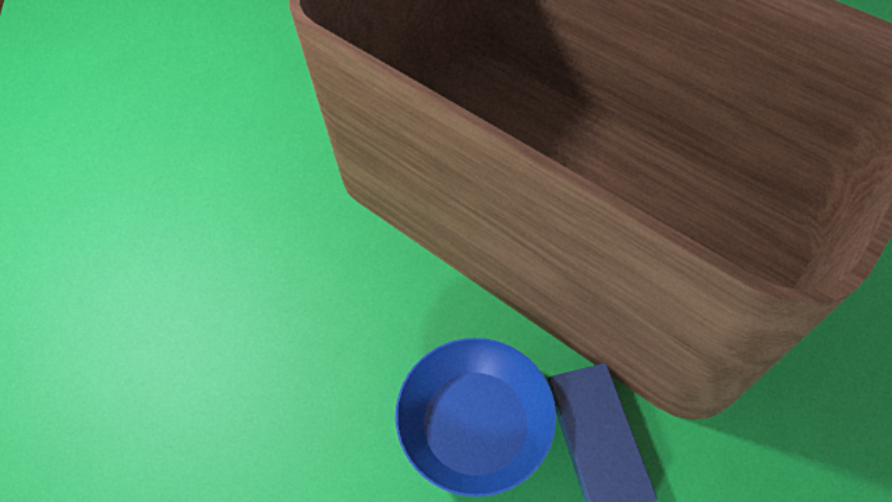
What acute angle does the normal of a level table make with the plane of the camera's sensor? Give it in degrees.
60
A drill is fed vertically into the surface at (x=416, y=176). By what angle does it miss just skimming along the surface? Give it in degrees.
0
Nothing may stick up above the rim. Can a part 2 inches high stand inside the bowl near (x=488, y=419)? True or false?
false
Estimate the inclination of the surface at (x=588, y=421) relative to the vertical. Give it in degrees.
90
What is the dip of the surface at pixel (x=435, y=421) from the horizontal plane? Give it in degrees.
0
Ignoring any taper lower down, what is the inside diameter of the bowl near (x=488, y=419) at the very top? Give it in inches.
4
